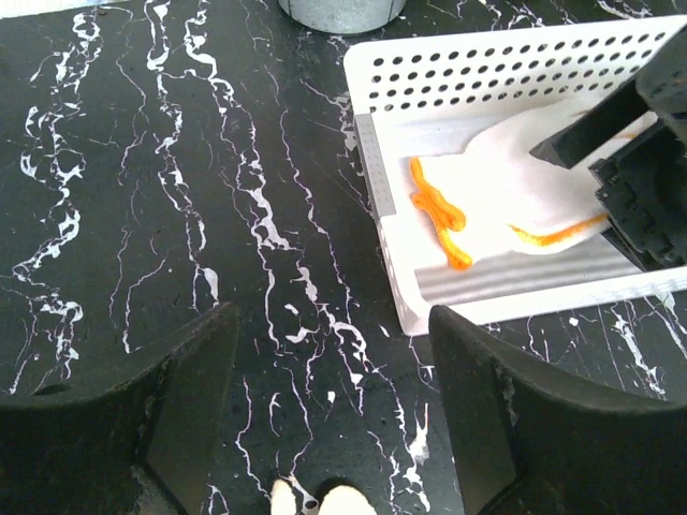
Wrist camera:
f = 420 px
Pixel <309, 151> — depth?

36.7cm.

what's the real distance pixel <288, 202> to pixel <389, 379>

16.0cm.

Okay, pixel <529, 212> versus pixel <528, 418>: which one's closer to the camera?

Pixel <528, 418>.

distance from camera to pixel <288, 202>?

34.6cm.

Who's closer to the camera, pixel <45, 135> or pixel <664, 133>?

Pixel <664, 133>.

Camera-to-pixel <389, 379> range?

29.2cm.

what's the real distance pixel <528, 418> to pixel <664, 133>

22.0cm.

